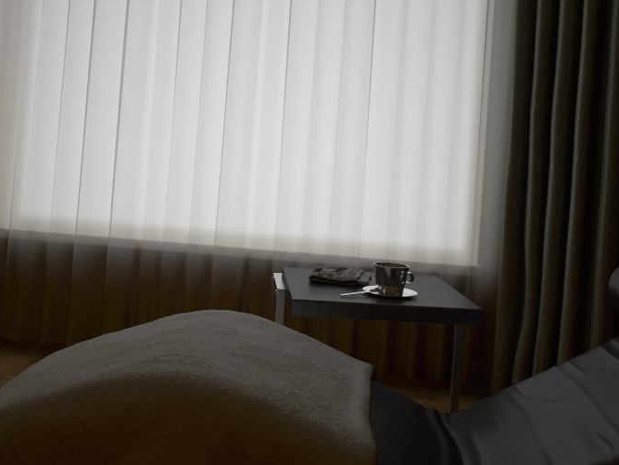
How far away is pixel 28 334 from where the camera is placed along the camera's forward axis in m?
3.35

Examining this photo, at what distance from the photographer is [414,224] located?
3203 millimetres

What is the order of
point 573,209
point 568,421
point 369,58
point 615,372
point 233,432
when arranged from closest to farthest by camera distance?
point 233,432, point 568,421, point 615,372, point 573,209, point 369,58

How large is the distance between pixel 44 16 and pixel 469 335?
209 cm

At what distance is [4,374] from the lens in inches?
119

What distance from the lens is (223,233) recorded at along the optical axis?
10.6 ft

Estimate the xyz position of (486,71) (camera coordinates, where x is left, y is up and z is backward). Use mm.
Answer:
(-673, 609, -3093)

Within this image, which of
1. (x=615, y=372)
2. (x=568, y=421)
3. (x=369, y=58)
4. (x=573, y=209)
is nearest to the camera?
(x=568, y=421)

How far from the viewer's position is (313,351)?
73.1 inches

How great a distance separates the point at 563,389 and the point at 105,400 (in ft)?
3.13

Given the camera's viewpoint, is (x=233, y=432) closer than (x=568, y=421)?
Yes

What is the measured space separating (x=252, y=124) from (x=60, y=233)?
0.89 meters

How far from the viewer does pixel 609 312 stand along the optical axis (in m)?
2.76

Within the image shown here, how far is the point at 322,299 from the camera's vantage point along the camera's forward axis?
2147mm

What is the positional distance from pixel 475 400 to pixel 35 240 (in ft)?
6.00

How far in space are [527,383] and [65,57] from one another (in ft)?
7.23

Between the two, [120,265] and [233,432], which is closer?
[233,432]

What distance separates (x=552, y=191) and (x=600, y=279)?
13.3 inches

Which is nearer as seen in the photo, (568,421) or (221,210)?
(568,421)

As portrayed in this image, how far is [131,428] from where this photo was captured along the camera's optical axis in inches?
55.6

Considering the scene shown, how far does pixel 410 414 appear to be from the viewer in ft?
6.00

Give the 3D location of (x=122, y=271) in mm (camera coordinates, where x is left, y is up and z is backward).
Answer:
(743, -153, -3272)

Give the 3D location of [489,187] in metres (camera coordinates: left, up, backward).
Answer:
(-0.69, 0.17, -3.15)
